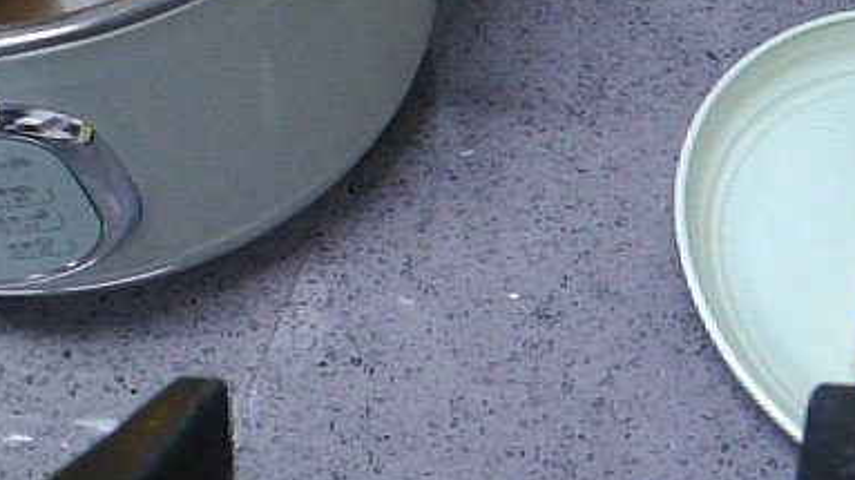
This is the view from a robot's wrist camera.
The left-right offset of the pot at (126, 103) with respect to the end effector is ten centimetres left.
Moving straight along its axis, the tool tip reaches the level of the pot at (126, 103) after sixteen centimetres.
